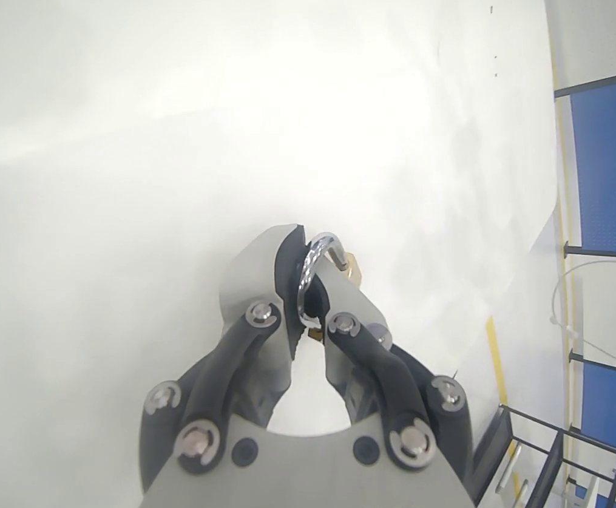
Tell me whether pixel column 306, row 507 is closer to the camera than pixel column 581, row 99.
A. Yes
B. No

A.

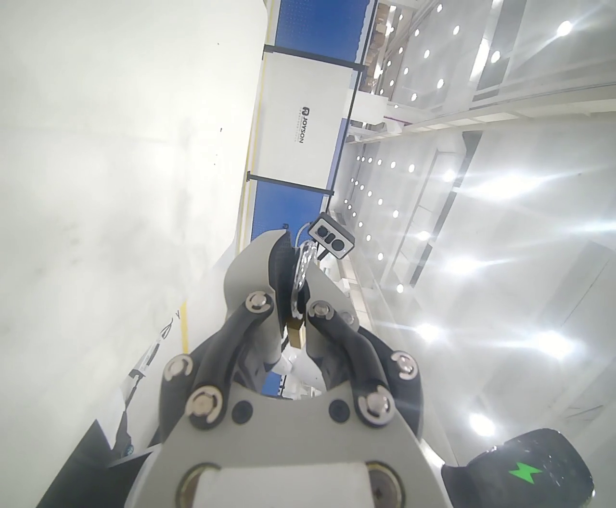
Tell me whether pixel column 427, row 123 is closer to the camera than pixel column 392, row 181.
A. Yes
B. No

A.

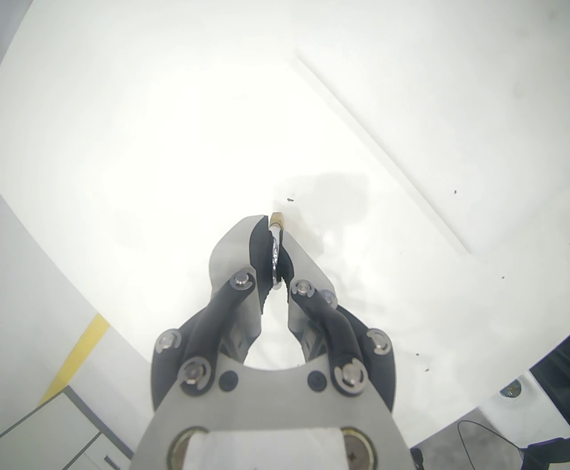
Tell me whether pixel column 343, row 391 is closer to the camera than pixel column 156, row 297.
A. Yes
B. No

A.

